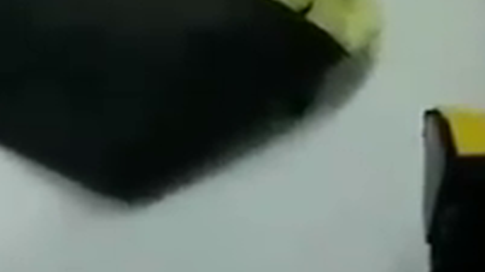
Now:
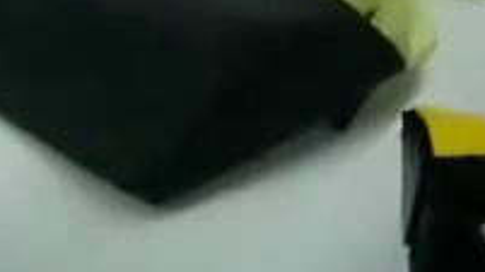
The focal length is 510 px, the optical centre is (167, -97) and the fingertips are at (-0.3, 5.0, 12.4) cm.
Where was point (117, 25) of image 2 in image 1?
[75, 47]
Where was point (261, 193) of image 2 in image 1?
[227, 182]
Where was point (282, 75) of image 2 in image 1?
[228, 74]
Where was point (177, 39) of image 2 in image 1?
[129, 53]
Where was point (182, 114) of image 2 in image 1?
[140, 118]
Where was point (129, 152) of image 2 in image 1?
[99, 157]
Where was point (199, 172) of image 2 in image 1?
[165, 167]
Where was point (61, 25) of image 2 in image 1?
[27, 53]
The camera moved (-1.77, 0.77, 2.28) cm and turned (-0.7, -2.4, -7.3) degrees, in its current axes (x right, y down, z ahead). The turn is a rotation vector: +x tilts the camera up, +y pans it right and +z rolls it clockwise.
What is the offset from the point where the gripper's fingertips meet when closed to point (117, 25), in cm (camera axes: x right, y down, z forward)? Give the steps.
Match in image 1: (75, 47)
Lens distortion: too large to triangulate
Depth ≈ 17.9 cm
Right of the camera = (x − centre x) × depth / focal length = (117 − 167) × 17.9 / 510 = -1.8 cm
Down from the camera = (y − centre y) × depth / focal length = (25 − (-97)) × 17.9 / 510 = 4.3 cm
Offset = (right, down, depth) − fingertips = (-1.8, 4.3, 17.9) − (-0.3, 5.0, 12.4) = (-1.5, -0.7, 5.5) cm
Between the fingers? no
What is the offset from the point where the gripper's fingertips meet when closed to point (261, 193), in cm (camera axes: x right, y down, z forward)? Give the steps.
Match in image 1: (227, 182)
Lens distortion: too large to triangulate
Depth ≈ 16.2 cm
Right of the camera ≈ 3.5 cm
Down from the camera ≈ 10.6 cm
Offset = (right, down, depth) − fingertips = (3.5, 10.6, 16.2) − (-0.3, 5.0, 12.4) = (3.8, 5.6, 3.8) cm
Between the fingers? no
